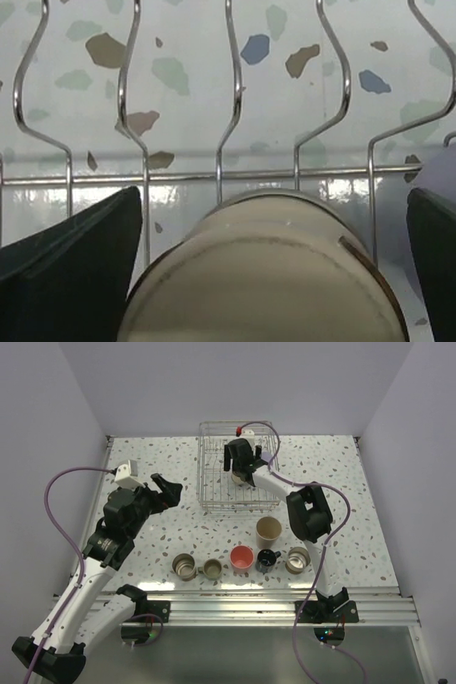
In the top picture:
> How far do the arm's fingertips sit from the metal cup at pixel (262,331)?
2.1 inches
